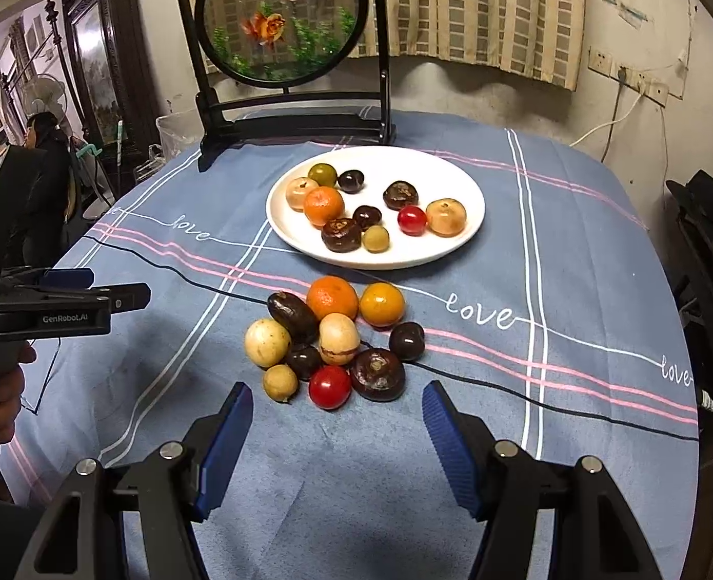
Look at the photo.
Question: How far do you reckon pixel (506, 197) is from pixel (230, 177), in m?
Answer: 0.424

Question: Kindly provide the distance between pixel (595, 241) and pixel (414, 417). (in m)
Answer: 0.322

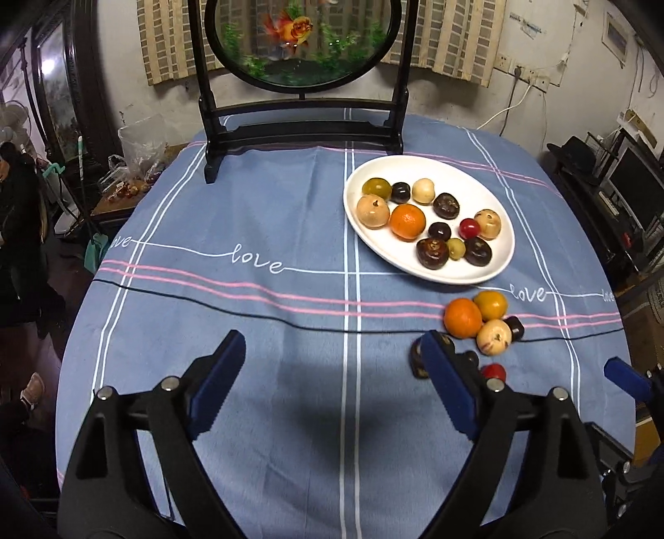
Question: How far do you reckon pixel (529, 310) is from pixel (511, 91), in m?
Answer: 1.109

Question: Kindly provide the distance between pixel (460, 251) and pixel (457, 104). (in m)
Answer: 0.988

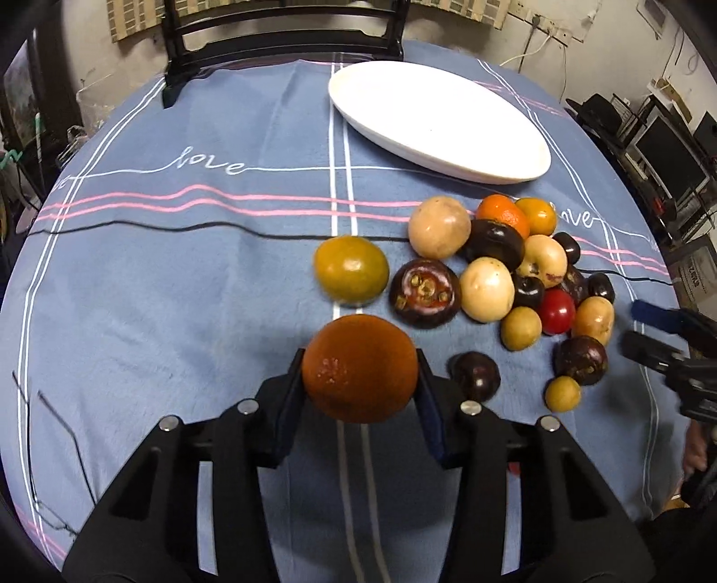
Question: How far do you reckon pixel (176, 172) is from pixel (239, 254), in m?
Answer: 0.115

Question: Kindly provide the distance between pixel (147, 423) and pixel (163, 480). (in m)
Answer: 0.107

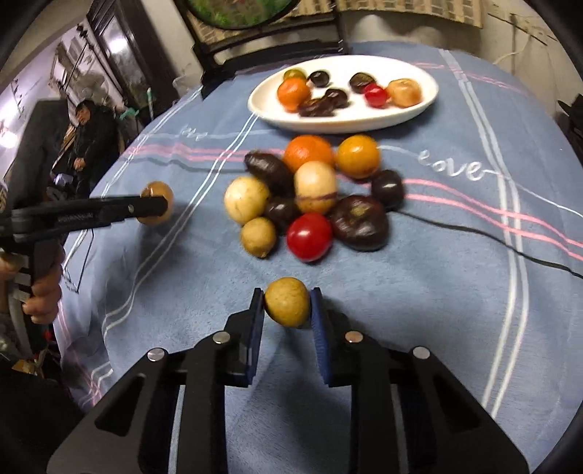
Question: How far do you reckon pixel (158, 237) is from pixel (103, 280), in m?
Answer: 0.110

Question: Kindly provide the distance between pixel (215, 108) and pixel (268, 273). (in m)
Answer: 0.362

